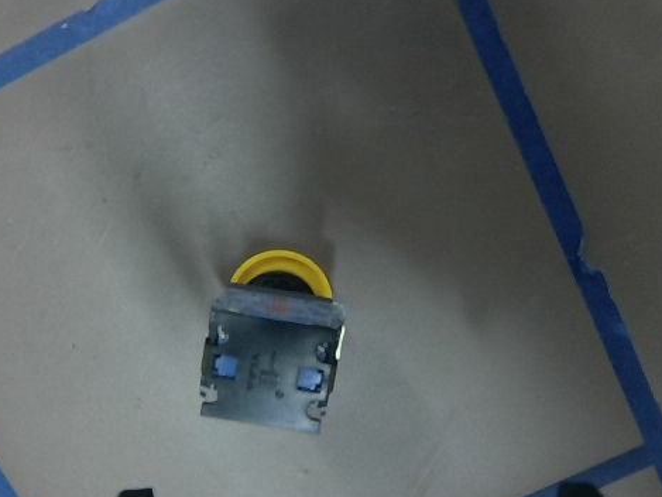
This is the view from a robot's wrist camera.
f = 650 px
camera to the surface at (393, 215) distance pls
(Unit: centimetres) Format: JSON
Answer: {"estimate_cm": 24.1}
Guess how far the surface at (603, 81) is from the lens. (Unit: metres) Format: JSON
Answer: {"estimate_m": 0.236}
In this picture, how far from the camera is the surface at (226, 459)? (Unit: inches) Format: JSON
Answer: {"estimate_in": 10.0}
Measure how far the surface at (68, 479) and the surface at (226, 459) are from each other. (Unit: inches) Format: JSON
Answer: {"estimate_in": 2.5}
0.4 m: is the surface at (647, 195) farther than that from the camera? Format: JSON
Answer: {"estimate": false}
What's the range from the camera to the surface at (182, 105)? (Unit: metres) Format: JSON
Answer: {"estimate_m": 0.231}
